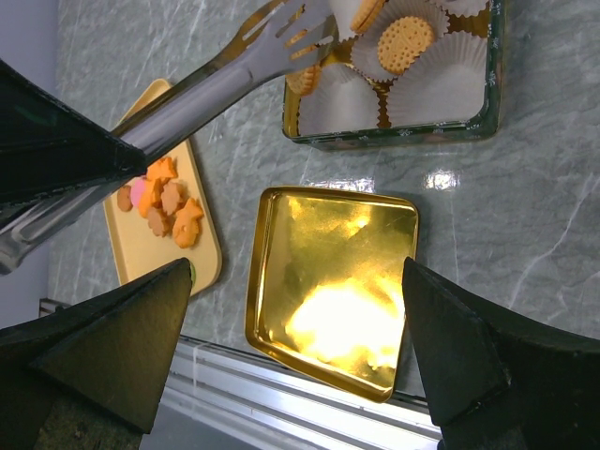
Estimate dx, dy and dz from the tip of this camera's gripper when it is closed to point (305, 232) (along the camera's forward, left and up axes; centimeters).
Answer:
(22.7, -0.3, 0.8)

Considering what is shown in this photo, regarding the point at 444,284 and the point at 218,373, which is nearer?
the point at 444,284

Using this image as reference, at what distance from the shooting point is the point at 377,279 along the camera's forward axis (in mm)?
328

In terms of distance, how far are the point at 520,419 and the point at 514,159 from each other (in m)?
0.249

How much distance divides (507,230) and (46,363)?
0.285 meters

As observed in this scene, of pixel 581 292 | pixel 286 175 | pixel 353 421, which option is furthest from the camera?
pixel 286 175

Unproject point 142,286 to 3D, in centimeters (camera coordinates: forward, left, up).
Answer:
(11.0, 4.9, -1.9)

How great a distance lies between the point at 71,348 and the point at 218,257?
363 millimetres

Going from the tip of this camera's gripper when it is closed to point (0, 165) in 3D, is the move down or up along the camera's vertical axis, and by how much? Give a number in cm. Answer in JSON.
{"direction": "up", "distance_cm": 4.4}

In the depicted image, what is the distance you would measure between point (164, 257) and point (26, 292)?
0.436 m

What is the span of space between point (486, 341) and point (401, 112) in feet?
0.842

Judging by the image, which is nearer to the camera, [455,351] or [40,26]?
[455,351]

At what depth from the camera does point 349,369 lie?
341 mm

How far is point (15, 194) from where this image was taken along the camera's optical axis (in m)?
0.166

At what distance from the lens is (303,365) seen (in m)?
0.364

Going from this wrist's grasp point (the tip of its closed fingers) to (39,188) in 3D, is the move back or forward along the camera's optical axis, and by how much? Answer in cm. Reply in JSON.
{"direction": "forward", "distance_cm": 2.4}

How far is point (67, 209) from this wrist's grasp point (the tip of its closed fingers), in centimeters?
13.4

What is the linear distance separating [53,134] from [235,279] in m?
0.284

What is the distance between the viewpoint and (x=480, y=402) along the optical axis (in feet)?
0.264

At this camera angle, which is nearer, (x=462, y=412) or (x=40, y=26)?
(x=462, y=412)

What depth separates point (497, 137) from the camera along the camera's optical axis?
0.913 feet

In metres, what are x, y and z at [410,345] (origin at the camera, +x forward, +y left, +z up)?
(0.310, -0.087, -0.103)

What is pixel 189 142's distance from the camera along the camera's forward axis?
48.2 centimetres

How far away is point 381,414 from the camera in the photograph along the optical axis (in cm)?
32.3

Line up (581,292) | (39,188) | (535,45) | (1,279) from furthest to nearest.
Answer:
(1,279) > (535,45) > (581,292) > (39,188)

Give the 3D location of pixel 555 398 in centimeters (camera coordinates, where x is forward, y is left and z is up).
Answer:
(5.6, -3.8, -2.7)

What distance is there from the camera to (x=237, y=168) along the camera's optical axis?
437 mm
